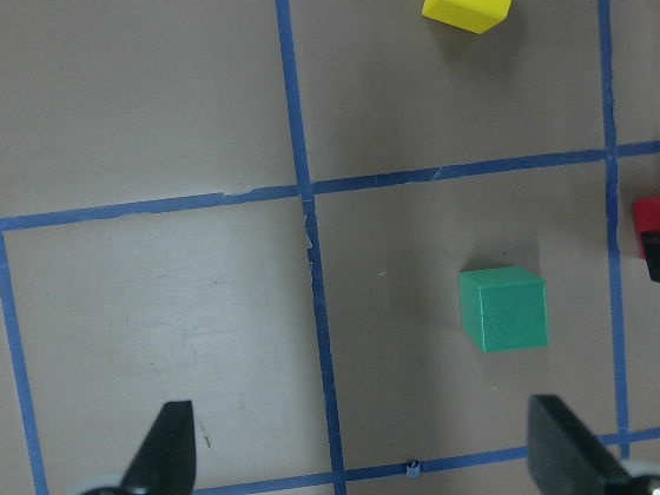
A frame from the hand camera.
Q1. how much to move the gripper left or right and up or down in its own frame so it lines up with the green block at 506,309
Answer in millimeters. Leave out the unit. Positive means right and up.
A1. 124, -37

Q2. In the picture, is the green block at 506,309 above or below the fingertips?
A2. above

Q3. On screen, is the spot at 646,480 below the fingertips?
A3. yes

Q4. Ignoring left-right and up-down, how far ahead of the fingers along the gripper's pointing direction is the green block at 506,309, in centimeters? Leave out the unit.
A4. 23.2

